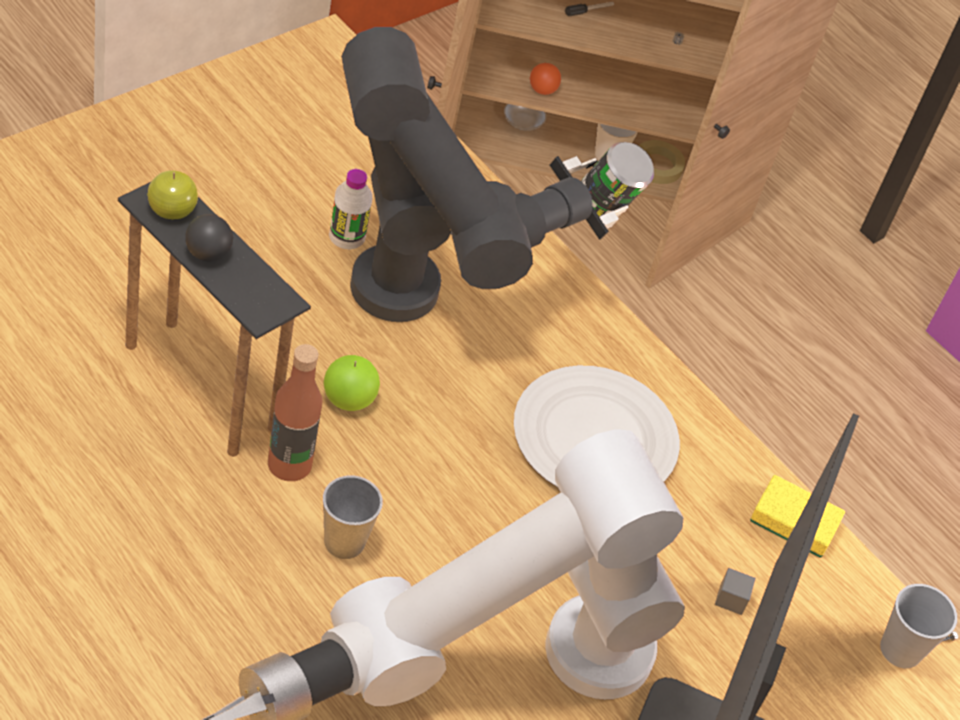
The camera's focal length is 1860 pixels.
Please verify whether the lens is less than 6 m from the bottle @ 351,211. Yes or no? yes
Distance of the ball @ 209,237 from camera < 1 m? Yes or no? no
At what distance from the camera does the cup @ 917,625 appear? 2.46 m
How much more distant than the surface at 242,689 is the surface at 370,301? 0.49 m
